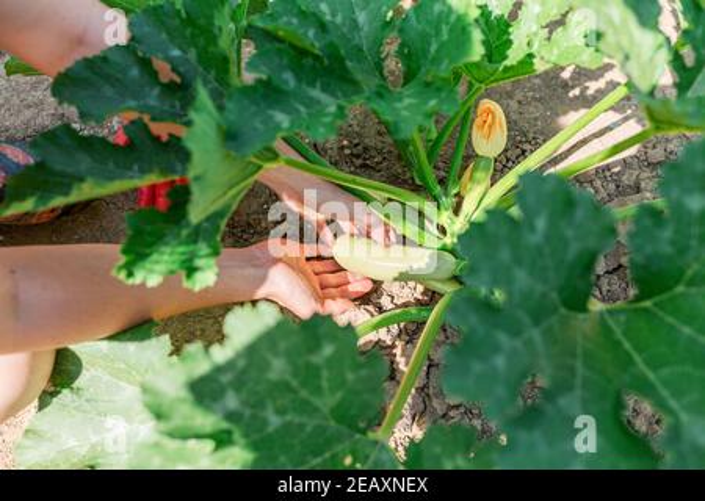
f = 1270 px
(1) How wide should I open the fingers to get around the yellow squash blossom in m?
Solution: Probably around 0.04 m.
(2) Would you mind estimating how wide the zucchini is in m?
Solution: Approximately 0.04 m.
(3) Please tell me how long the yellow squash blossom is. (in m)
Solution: Roughly 0.07 m.
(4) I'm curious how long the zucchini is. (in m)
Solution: Looks like 0.16 m.
